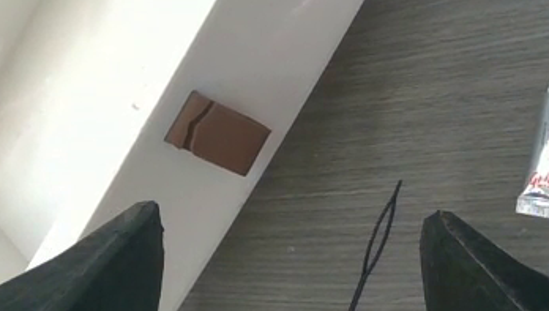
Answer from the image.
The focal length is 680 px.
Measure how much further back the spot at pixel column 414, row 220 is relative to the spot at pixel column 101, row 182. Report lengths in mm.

That's about 90 mm.

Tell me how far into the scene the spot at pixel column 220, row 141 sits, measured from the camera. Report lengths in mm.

Somewhere near 243 mm.

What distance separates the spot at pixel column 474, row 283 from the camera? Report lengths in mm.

Looks like 102 mm.

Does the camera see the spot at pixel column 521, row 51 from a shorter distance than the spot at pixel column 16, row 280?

no

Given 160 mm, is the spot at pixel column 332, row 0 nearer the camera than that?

no

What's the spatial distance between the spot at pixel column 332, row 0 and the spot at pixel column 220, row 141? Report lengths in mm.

Estimated: 70 mm.

